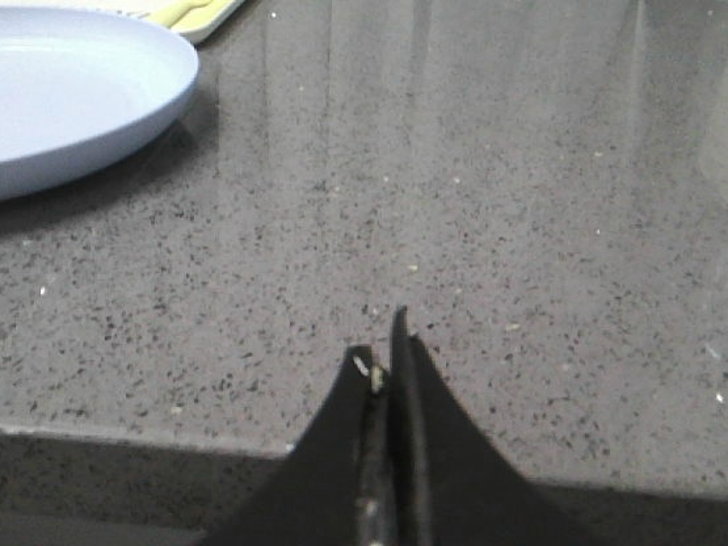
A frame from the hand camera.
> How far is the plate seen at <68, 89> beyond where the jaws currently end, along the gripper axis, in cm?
27.1
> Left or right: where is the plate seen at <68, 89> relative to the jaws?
left
